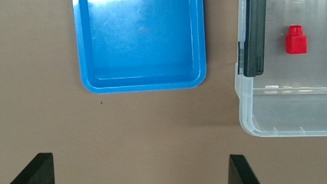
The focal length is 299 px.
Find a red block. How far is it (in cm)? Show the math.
Location: (295, 40)
Opposite edges: (296, 25), (296, 54)
Span in the image = 54 - 25 = 29 px
Real span: about 5.8 cm
Distance from the camera = focal length * real span / span in the image = 299 * 5.8 / 29 = 59.8 cm
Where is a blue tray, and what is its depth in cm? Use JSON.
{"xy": [138, 6], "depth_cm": 63.0}
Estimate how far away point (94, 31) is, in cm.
64.0
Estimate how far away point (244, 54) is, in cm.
47.7
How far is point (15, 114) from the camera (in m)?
0.674
